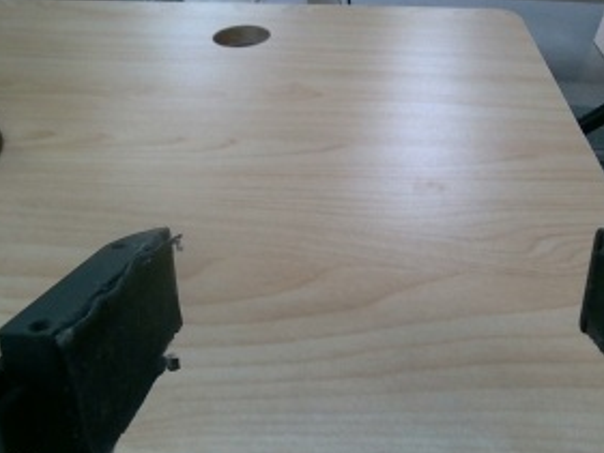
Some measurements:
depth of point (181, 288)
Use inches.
That's 8 inches.
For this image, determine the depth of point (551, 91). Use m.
It's roughly 0.32 metres from the lens.
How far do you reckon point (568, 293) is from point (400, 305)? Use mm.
Close to 73 millimetres.
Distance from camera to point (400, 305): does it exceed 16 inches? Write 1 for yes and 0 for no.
0
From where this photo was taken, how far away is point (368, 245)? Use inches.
It's 9 inches away.
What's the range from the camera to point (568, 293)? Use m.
It's roughly 0.19 metres from the lens.
